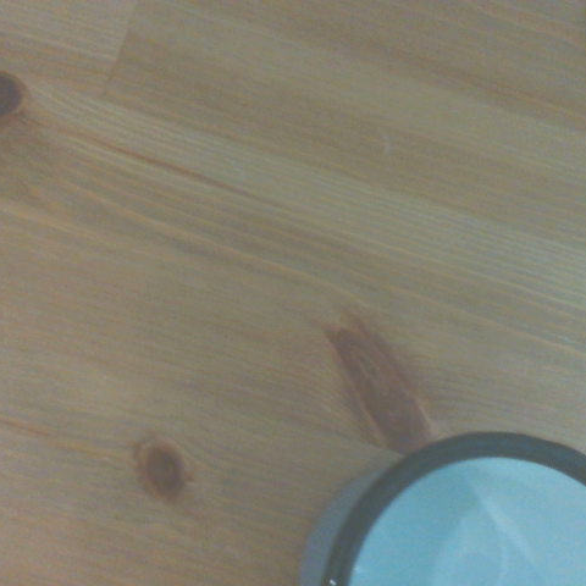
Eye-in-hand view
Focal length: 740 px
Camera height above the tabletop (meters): 0.250
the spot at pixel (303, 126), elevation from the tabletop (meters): 0.000
